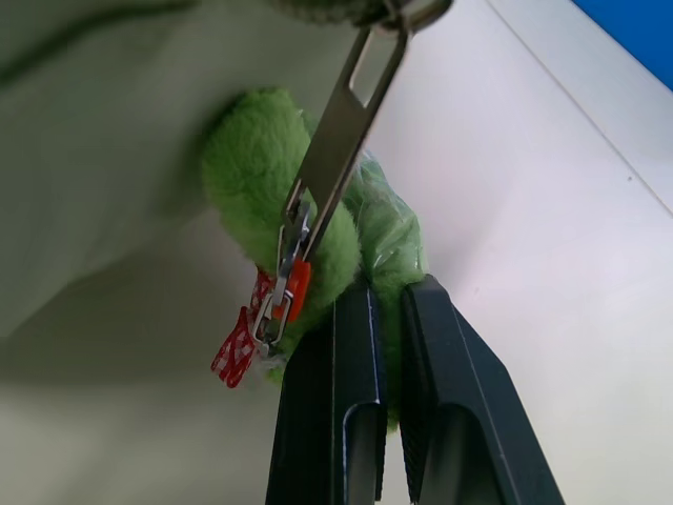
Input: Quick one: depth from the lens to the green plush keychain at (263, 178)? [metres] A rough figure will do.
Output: 0.07 m.
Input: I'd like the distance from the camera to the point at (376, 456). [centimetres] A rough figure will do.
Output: 6 cm.
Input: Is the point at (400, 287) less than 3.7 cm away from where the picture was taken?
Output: No.
